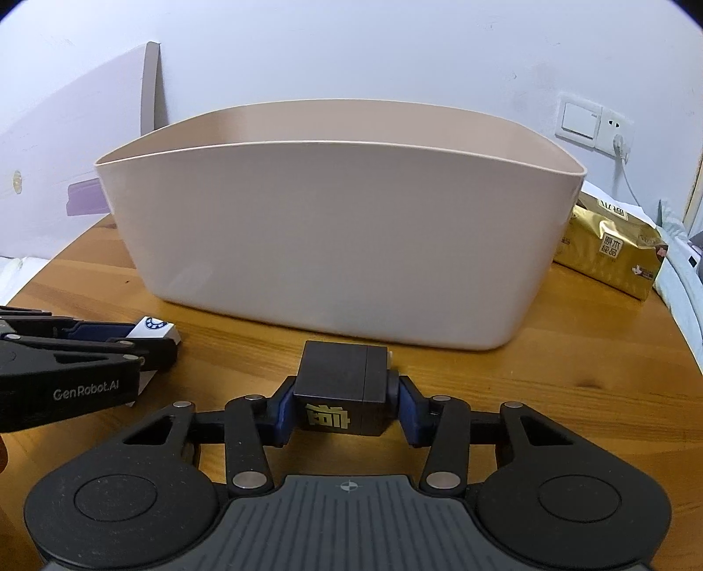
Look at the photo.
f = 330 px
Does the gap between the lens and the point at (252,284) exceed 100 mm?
yes
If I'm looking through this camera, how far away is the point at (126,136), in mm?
I'd estimate 510 mm.
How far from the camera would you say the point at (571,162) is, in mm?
130 mm.
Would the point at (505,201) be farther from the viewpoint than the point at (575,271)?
no
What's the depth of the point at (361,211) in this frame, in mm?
Roughly 129 mm.
